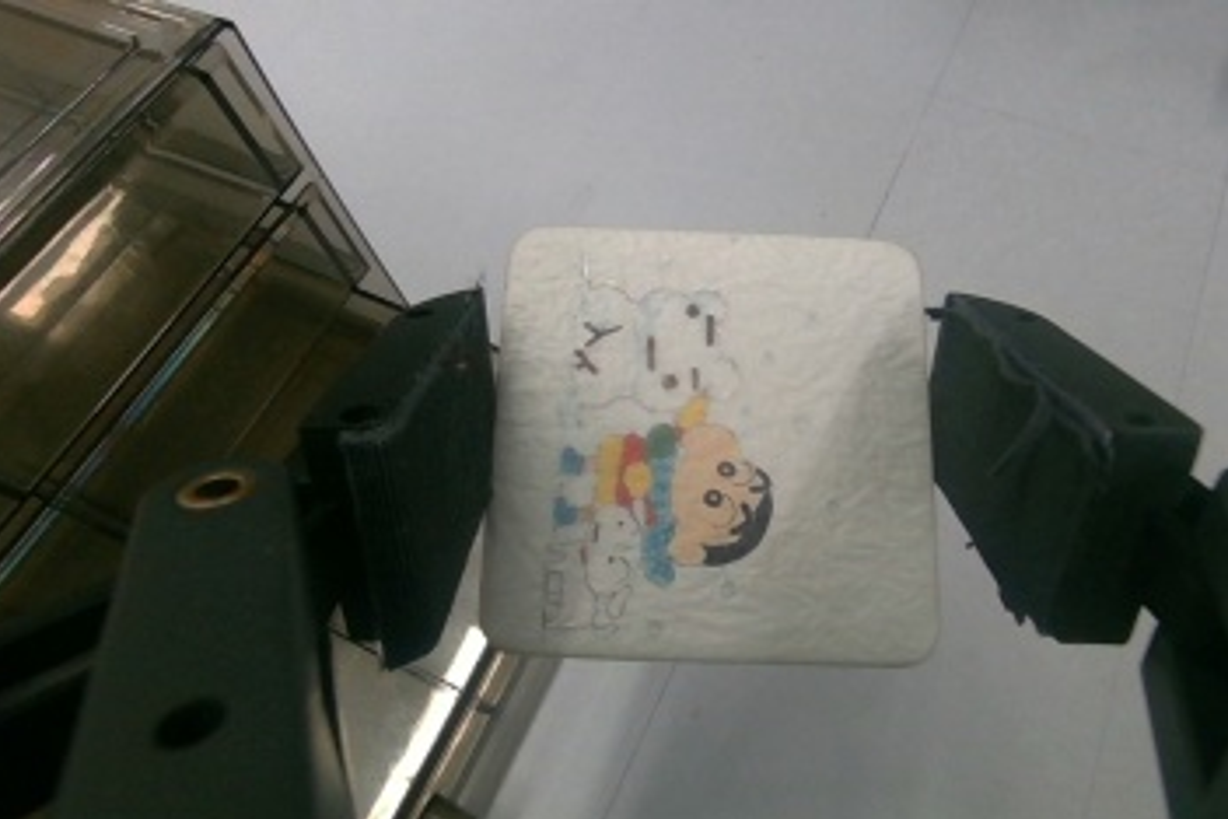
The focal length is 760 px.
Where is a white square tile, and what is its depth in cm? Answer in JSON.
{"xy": [1051, 222], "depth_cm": 22.3}
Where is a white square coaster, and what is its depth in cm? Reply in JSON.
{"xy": [708, 516], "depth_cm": 9.7}
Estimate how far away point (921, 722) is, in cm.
16.5
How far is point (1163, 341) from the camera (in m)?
0.204
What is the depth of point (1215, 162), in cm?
23.1
